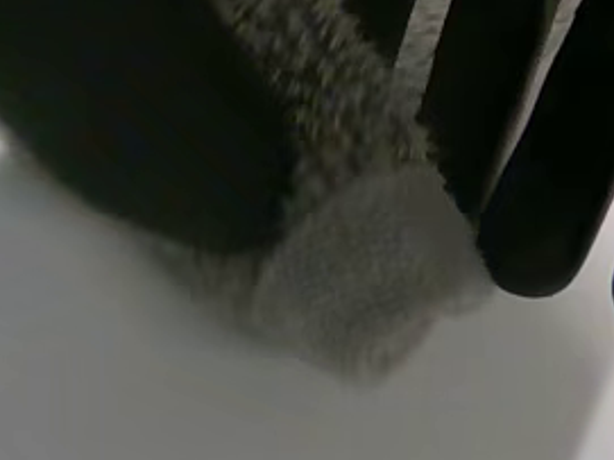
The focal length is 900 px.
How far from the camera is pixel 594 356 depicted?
23.0 cm

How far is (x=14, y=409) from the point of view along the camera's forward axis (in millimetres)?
153

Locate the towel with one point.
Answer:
[365, 254]

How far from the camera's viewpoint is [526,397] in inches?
8.30

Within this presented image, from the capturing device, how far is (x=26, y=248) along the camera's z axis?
0.558ft

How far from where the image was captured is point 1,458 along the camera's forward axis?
14.7 centimetres

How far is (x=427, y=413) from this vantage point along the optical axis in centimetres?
19.4
